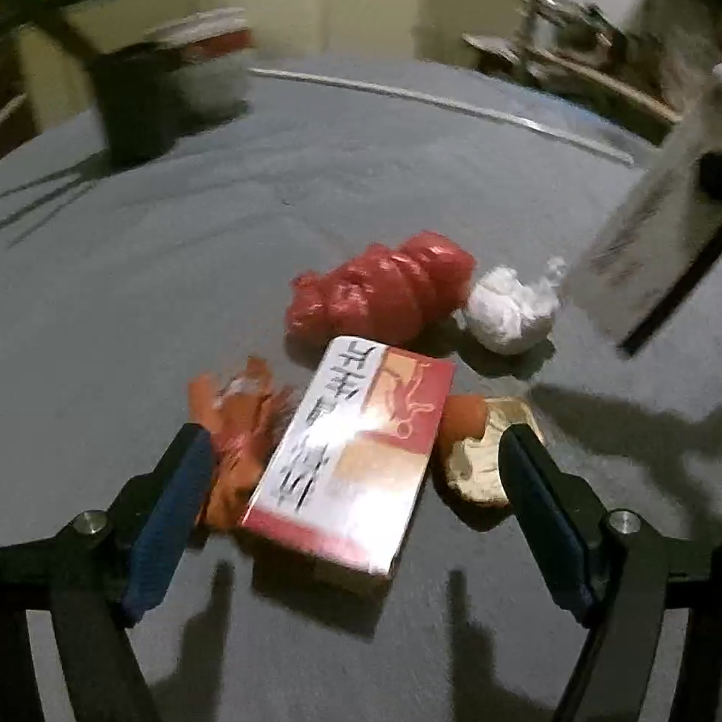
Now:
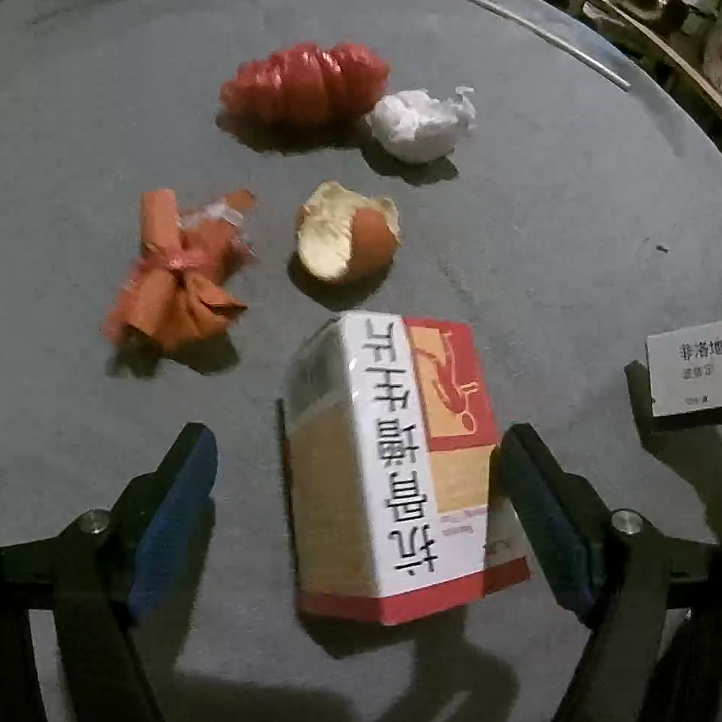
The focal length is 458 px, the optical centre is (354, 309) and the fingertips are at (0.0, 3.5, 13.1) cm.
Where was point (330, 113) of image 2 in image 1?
[422, 326]
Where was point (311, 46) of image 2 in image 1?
[382, 249]
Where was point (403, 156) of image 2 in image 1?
[507, 352]
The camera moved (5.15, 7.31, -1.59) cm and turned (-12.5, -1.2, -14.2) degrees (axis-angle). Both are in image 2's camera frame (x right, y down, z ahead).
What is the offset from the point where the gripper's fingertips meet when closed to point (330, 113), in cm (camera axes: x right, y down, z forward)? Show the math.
Match in image 1: (422, 326)
Lens distortion: too large to triangulate
Depth ≈ 22.5 cm
Right of the camera ≈ -1.2 cm
Down from the camera ≈ -10.3 cm
Offset = (right, down, depth) - fingertips = (-1.2, -10.3, 22.5) - (0.0, 3.5, 13.1) = (-1.2, -13.8, 9.4) cm
Between the fingers? no
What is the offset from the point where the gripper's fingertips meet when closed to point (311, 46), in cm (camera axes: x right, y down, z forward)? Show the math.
Match in image 1: (382, 249)
Lens distortion: too large to triangulate
Depth ≈ 21.2 cm
Right of the camera ≈ -2.3 cm
Down from the camera ≈ -13.8 cm
Offset = (right, down, depth) - fingertips = (-2.3, -13.8, 21.2) - (0.0, 3.5, 13.1) = (-2.3, -17.3, 8.1) cm
Between the fingers? no
